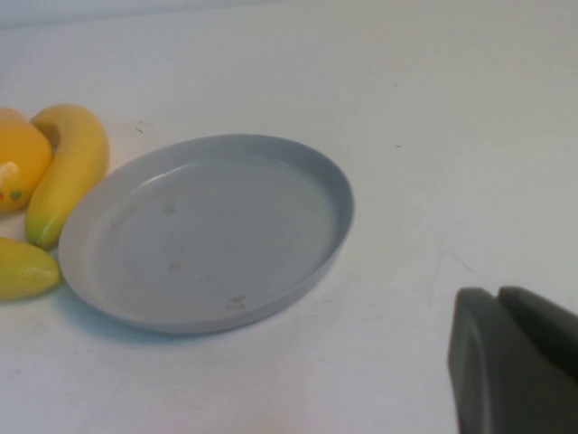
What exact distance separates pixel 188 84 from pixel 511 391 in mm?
521

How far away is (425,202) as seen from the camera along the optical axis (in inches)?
14.48

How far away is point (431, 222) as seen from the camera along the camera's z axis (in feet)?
1.153

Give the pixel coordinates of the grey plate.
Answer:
(344, 209)

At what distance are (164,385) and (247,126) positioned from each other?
0.260 metres

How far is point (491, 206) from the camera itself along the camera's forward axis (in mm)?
358

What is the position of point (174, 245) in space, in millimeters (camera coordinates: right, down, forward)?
(-74, 11, 358)

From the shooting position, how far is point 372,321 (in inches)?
11.61

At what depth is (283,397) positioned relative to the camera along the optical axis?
0.871 ft

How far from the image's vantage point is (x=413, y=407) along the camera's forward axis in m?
0.254

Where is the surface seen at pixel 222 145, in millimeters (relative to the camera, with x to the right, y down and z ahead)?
(-50, -65, 424)

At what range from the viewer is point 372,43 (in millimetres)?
582

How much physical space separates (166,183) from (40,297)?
12.0 centimetres

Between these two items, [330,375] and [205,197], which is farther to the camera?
[205,197]

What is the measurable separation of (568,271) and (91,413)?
0.263 meters

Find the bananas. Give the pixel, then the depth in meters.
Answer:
(69,171), 0.386 meters

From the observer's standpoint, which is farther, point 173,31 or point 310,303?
point 173,31

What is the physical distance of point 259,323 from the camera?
302mm

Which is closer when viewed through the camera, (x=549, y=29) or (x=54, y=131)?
(x=54, y=131)
